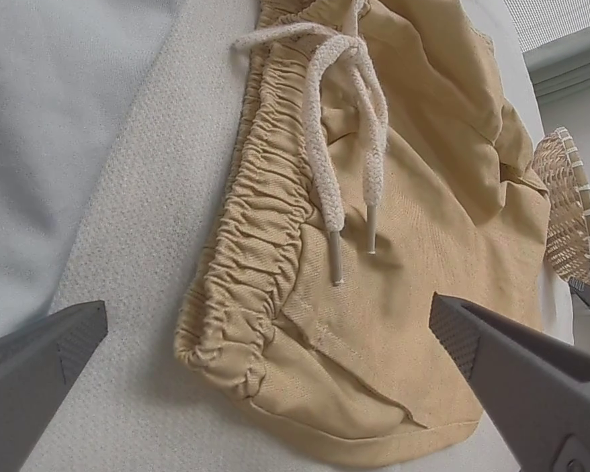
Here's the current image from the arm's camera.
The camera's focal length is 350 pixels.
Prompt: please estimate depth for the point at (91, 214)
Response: Roughly 0.086m.

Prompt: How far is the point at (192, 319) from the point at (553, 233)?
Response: Roughly 0.562m.

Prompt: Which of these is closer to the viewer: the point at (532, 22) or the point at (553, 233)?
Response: The point at (553, 233).

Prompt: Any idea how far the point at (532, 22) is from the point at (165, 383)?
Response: Roughly 1.913m.

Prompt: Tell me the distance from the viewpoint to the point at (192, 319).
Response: Roughly 0.097m.

